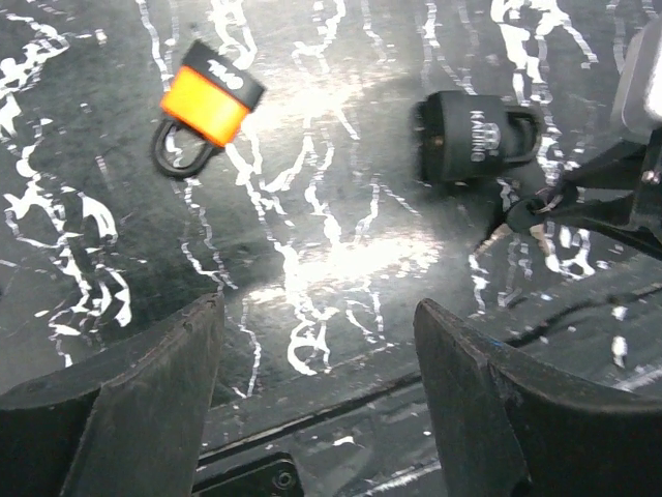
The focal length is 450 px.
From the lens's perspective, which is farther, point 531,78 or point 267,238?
point 531,78

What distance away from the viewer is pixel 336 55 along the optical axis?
28.2 centimetres

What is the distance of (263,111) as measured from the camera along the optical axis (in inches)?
10.81

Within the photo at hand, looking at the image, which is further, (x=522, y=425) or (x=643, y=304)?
(x=643, y=304)

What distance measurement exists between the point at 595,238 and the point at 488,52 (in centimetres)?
16.5

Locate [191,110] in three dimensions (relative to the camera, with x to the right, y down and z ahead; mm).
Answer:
(-76, -76, 243)

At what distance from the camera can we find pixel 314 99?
282mm

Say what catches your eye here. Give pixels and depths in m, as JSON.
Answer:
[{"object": "orange padlock", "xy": [204, 104], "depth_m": 0.244}]

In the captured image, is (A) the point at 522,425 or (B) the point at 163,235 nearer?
(A) the point at 522,425

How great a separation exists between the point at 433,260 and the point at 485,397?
235 mm

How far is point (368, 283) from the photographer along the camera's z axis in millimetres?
304

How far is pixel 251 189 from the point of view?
27.8 cm

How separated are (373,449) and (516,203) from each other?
8.04 inches

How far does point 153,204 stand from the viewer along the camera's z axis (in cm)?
26.4

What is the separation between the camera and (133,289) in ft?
0.872

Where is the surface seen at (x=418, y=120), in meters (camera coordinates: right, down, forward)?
(0.058, -0.086, 0.301)

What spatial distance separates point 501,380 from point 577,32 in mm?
339

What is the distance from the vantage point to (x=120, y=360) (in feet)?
0.292
